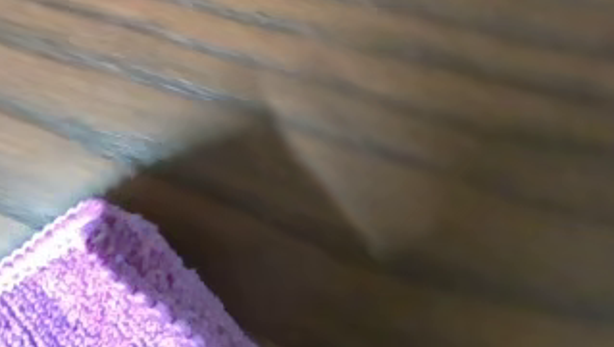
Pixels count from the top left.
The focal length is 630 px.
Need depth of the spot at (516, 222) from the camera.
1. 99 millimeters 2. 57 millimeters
1
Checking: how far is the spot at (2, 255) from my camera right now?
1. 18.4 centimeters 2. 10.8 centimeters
2
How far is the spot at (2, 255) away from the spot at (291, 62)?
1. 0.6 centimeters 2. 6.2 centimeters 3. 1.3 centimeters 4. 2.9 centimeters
2
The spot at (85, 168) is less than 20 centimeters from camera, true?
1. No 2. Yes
2
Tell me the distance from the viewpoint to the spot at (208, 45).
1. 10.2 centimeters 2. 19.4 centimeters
1
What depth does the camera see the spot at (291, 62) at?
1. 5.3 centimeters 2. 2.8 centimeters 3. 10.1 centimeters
3
